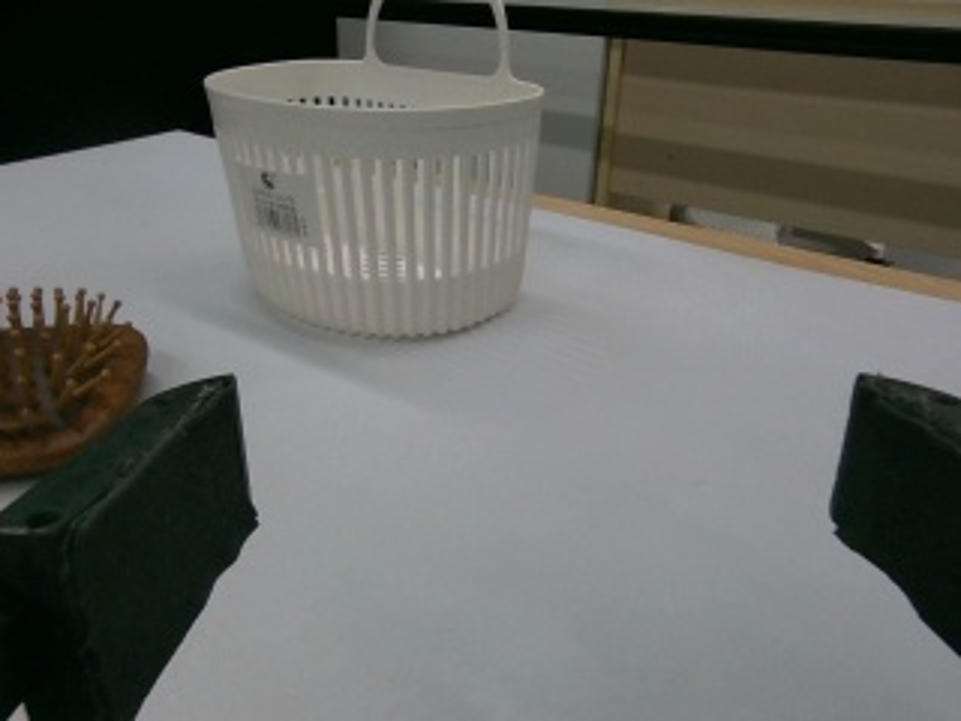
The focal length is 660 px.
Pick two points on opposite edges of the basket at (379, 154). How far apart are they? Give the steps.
Real size ≈ 13.6 cm
Edge pixels: (235, 207), (536, 137)
Size in pixels = √((536 − 235)² + (207 − 137)²) = 309 px
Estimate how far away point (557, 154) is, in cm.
151.9
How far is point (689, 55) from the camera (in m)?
1.290
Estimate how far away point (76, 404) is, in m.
0.217
